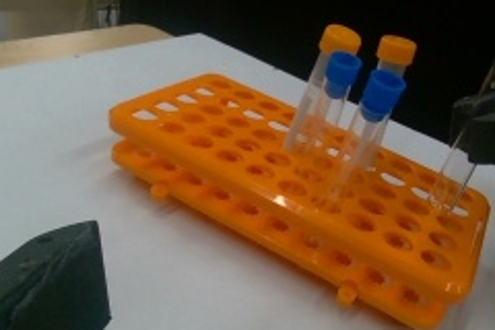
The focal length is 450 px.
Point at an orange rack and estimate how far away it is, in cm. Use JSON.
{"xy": [392, 250], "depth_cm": 24.0}
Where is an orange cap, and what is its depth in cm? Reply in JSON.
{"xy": [341, 38], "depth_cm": 24.1}
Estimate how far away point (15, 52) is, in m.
0.476
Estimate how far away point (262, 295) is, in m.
0.260
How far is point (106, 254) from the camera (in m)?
0.257
